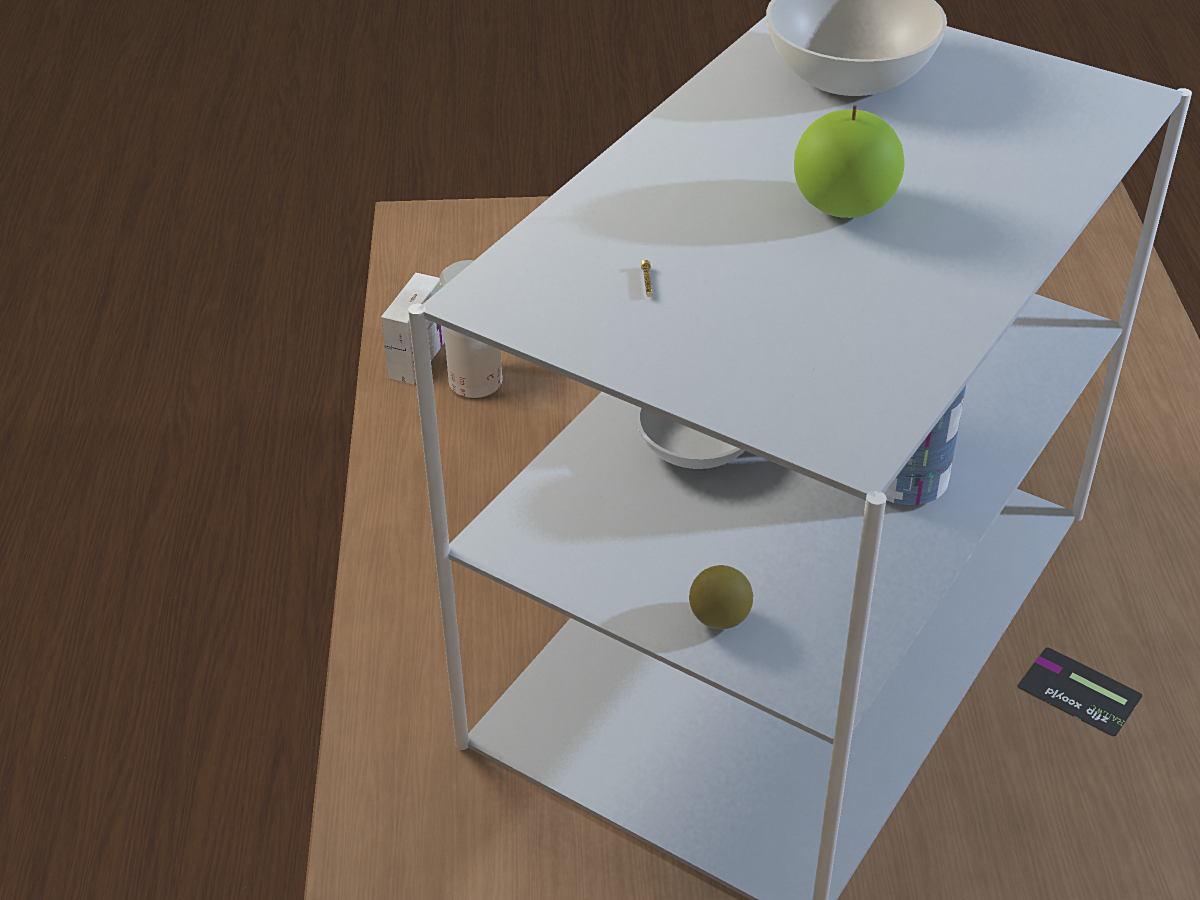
If I'm looking through this camera, how far away is the bowl at (x=855, y=40), in m? Return JSON. -> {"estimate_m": 1.27}
Can you tell me whether the spot at pixel (x=81, y=29) or the bolt at (x=647, y=278) is closer to the camera? Return JSON. -> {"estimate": "bolt at (x=647, y=278)"}
Give the range difference of the spot at pixel (x=937, y=627) relative to the ball at (x=721, y=597). (Unit: m) Return JSON. -> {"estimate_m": 0.31}
Looking at this photo, would you say the card at (x=1080, y=691) is nearer to the camera than the spot at pixel (x=206, y=415)? Return JSON. -> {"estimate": true}
depth of the spot at pixel (x=788, y=13)
(Unit: m) Return JSON. -> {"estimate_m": 1.25}
depth from camera for the spot at pixel (x=708, y=702)
(Unit: m) Return JSON. -> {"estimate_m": 1.35}
What's the range from the camera to the spot at pixel (x=774, y=536), in m? Return JSON. -> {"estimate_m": 1.19}
How far away from the viewer does the spot at pixel (x=506, y=267) sit, in m? Return JSON. -> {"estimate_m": 1.07}
